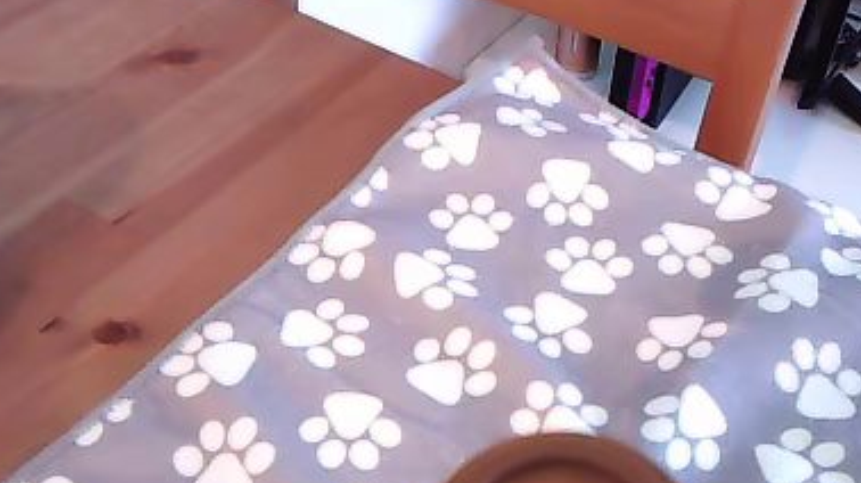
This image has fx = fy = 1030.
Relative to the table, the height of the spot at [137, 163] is 0 centimeters.
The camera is 28 centimeters above the table.
